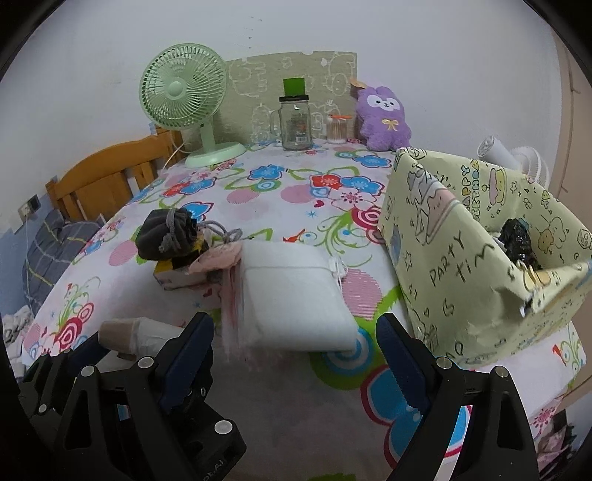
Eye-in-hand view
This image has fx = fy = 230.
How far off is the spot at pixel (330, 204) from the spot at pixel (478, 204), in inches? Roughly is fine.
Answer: 7
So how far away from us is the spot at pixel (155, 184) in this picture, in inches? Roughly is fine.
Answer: 18
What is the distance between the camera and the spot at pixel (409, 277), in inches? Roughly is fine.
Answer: 6
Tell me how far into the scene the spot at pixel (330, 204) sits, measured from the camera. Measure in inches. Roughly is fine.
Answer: 12
